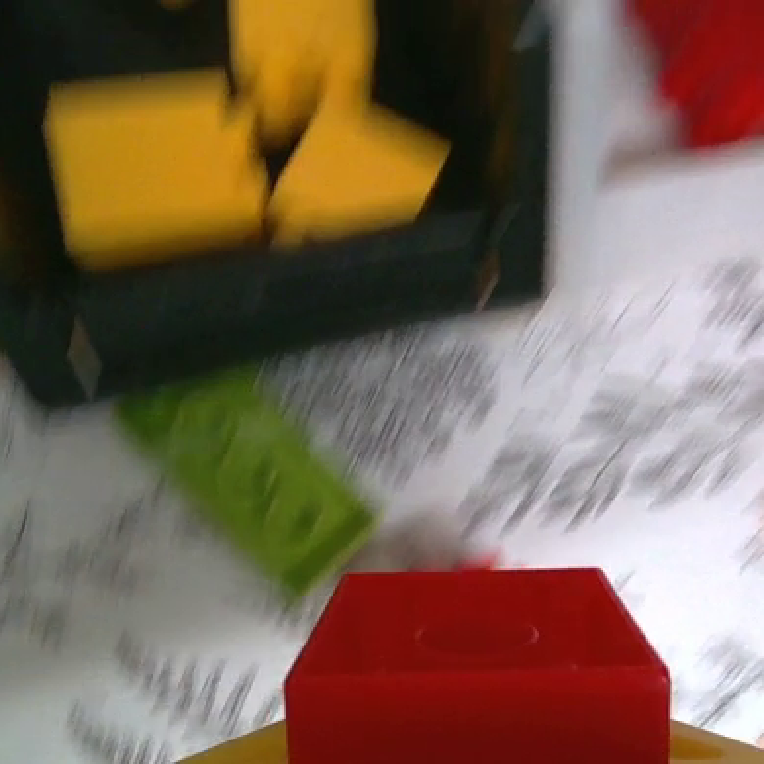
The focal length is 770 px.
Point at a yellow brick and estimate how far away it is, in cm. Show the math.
Location: (159, 175)
Edge pixels: (56, 182), (253, 146)
Size in pixels = √((253 - 56)² + (182 - 146)²) = 200 px
Real size ≈ 4.3 cm
Distance from the camera = focal length · real size / size in pixels = 770 · 4.3 / 200 = 16.6 cm
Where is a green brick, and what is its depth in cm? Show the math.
Location: (220, 439)
Edge pixels: (201, 512), (297, 428)
Size in pixels = √((297 - 201)² + (512 - 428)²) = 128 px
Real size ≈ 3.1 cm
Distance from the camera = focal length · real size / size in pixels = 770 · 3.1 / 128 = 18.6 cm
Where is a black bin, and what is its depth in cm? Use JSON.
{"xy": [461, 63], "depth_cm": 17.3}
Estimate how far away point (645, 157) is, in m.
0.225
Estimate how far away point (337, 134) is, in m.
0.177
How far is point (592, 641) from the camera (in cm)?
6.3
